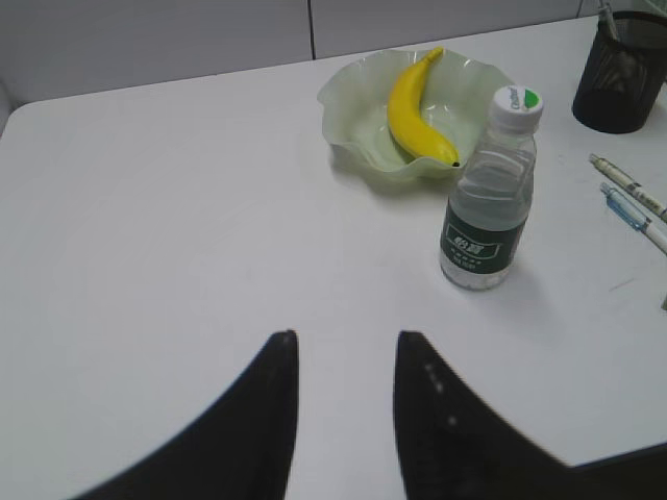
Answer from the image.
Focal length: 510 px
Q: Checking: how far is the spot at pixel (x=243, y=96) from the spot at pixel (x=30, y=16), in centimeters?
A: Roughly 25.2 centimeters
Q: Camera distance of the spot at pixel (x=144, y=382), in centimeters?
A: Roughly 37.6 centimeters
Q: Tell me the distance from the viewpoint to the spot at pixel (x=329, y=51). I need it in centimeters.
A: Roughly 70.0 centimeters
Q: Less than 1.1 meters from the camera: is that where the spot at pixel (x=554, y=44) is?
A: Yes
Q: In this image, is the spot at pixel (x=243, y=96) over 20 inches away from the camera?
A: Yes
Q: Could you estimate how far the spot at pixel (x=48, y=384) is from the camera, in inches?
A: Roughly 14.9 inches
